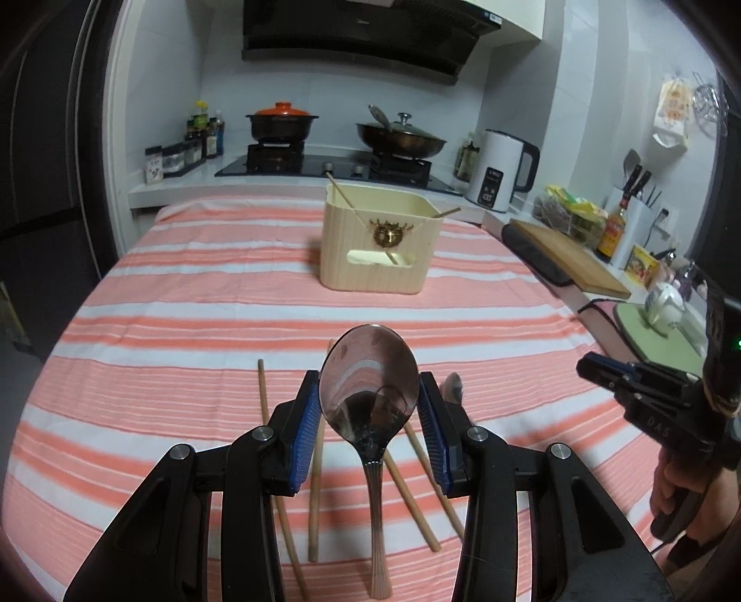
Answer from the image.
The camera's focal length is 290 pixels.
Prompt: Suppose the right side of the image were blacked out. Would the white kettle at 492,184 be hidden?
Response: yes

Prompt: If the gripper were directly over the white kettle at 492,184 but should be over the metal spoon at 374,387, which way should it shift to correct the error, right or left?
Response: left

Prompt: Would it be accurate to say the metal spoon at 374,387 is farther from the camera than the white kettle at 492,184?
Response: no

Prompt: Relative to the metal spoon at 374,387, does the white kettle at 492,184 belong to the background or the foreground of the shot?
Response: the background

